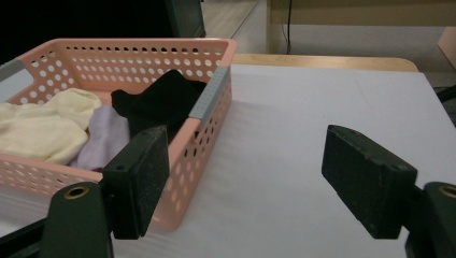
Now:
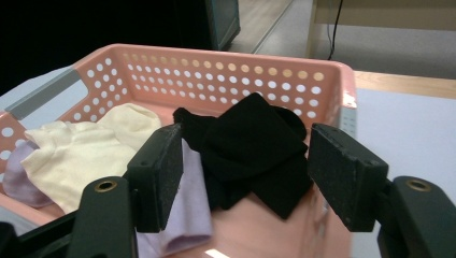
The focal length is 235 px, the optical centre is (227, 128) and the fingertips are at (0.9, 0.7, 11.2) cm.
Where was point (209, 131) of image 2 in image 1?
[134, 101]
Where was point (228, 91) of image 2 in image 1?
[156, 72]
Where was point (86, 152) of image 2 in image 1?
[29, 124]
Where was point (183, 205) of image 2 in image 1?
[105, 150]
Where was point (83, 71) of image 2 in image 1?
[27, 62]
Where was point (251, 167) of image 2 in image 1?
[164, 122]
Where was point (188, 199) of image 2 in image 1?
[111, 147]
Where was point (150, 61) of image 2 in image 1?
[89, 52]
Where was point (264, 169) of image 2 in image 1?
[173, 122]
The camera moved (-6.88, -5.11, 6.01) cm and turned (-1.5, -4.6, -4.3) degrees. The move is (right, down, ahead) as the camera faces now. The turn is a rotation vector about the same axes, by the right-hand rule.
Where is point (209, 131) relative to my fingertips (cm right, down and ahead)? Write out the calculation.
Same point in image 1: (134, 101)
Lens distortion: small
Without the rotation = (134, 101) rotated by (1.5, 4.6, 4.3) degrees = (157, 90)
Shift in x = 157 − 209 = -52 px
Pixels from centre = 157 − 227 = -70 px
Depth = (focal length × move right − pixels from centre × move ahead) / shift = (235 × (-6.88) − (-70) × 6.01) / (-52) = (-1616.8 − (-420.7)) / (-52) = -1196.1 / (-52) = 23.0 cm
Right of the camera = (x − centre x) × depth / focal length = (209 − 227) × 23.0 / 235 = -1.8 cm
Down from the camera = (y − centre y) × depth / focal length = (131 − 128) × 23.0 / 235 = 0.3 cm
From the fingertips = (right, down, depth) − fingertips = (-1.8, 0.3, 23.0) − (0.9, 0.7, 11.2) = (-2.7, -0.4, 11.8) cm
Is that point where the fingertips would close? no
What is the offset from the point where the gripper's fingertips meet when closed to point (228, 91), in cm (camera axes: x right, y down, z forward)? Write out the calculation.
Same point in image 1: (156, 72)
Lens distortion: small
Without the rotation = (156, 72) rotated by (1.5, 4.6, 4.3) degrees = (180, 62)
Shift in x = 180 − 228 = -48 px
Pixels from centre = 180 − 227 = -47 px
Depth = (focal length × move right − pixels from centre × move ahead) / shift = (235 × (-6.88) − (-47) × 6.01) / (-48) = (-1616.8 − (-282.47)) / (-48) = -1334.33 / (-48) = 27.8 cm
Right of the camera = (x − centre x) × depth / focal length = (228 − 227) × 27.8 / 235 = 0.1 cm
Down from the camera = (y − centre y) × depth / focal length = (91 − 128) × 27.8 / 235 = -4.4 cm
From the fingertips = (right, down, depth) − fingertips = (0.1, -4.4, 27.8) − (0.9, 0.7, 11.2) = (-0.8, -5.1, 16.6) cm
Is that point where the fingertips would close? no
